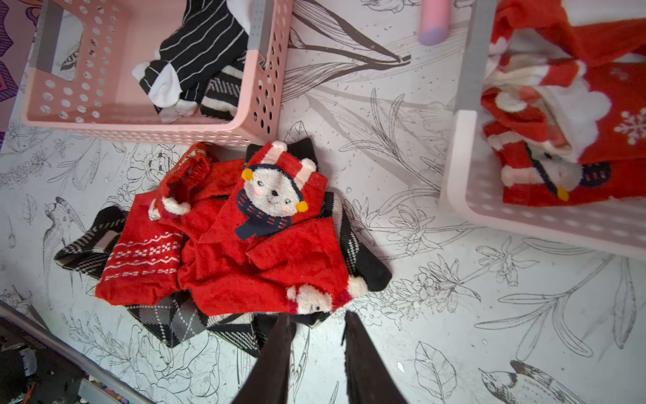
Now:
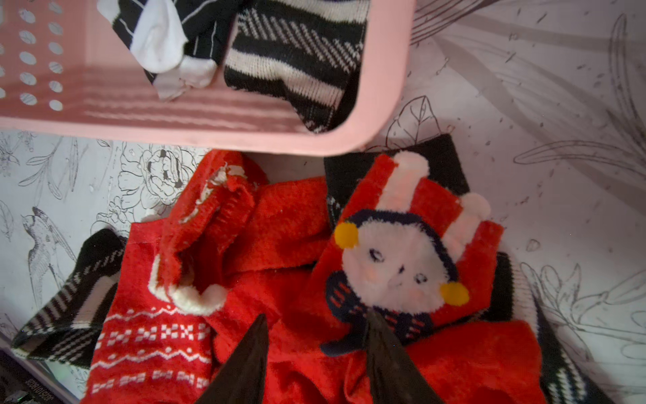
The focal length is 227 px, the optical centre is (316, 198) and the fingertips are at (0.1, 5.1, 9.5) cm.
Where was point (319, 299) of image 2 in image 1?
[234, 204]
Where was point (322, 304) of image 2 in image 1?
[235, 206]
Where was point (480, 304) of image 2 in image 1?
[314, 212]
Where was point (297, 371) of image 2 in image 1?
[225, 252]
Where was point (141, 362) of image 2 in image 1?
[136, 265]
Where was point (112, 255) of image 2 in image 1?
[116, 222]
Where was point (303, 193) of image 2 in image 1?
[234, 164]
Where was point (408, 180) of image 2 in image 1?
[277, 152]
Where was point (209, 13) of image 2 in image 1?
[195, 78]
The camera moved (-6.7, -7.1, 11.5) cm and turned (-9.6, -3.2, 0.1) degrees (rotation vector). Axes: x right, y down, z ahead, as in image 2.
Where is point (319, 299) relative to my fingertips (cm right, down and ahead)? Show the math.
In image 1: (234, 204)
Lens distortion: small
With the camera's turn undone = (234, 204) rotated by (9.6, 3.2, -0.1) degrees = (247, 166)
Shift in y = 166 - 299 = -133 px
Pixels from centre = 166 - 198 = -32 px
Depth = (focal length · move down - pixels from centre · move ahead) / shift = (227 · (-7.1) - (-32) · 11.5) / (-133) = (-1611.7 - (-368)) / (-133) = -1243.7 / (-133) = 9.4 cm
Right of the camera ≈ 0.1 cm
Down from the camera ≈ 3.9 cm
Offset = (right, down, depth) - fingertips = (0.1, 3.9, 9.4) - (0.1, 5.1, 9.5) = (0.0, -1.2, -0.1) cm
Between the fingers? maybe
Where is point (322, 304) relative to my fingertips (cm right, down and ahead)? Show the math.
In image 1: (235, 206)
Lens distortion: small
With the camera's turn undone = (235, 206) rotated by (9.6, 3.2, -0.1) degrees = (248, 168)
Shift in y = 168 - 304 = -136 px
Pixels from centre = 168 - 198 = -30 px
Depth = (focal length · move down - pixels from centre · move ahead) / shift = (227 · (-7.1) - (-30) · 11.5) / (-136) = (-1611.7 - (-345)) / (-136) = -1266.7 / (-136) = 9.3 cm
Right of the camera ≈ 0.2 cm
Down from the camera ≈ 4.0 cm
Offset = (right, down, depth) - fingertips = (0.2, 4.0, 9.3) - (0.1, 5.1, 9.5) = (0.1, -1.1, -0.2) cm
Between the fingers? maybe
